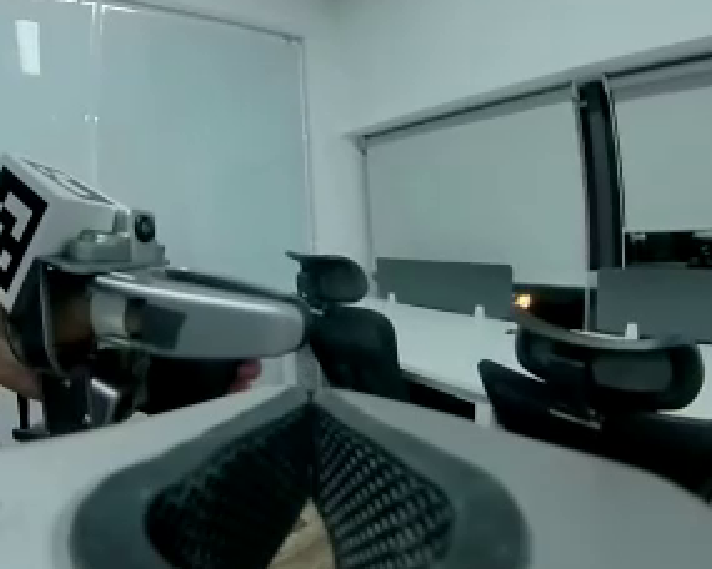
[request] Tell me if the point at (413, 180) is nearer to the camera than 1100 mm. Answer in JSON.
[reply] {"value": false}
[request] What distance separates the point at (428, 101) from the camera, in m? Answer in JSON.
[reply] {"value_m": 1.756}
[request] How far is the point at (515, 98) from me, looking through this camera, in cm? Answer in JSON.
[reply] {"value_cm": 156.0}
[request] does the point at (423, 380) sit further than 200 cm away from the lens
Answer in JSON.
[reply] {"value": false}
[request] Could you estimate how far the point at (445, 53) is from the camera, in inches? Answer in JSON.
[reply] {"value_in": 63.8}
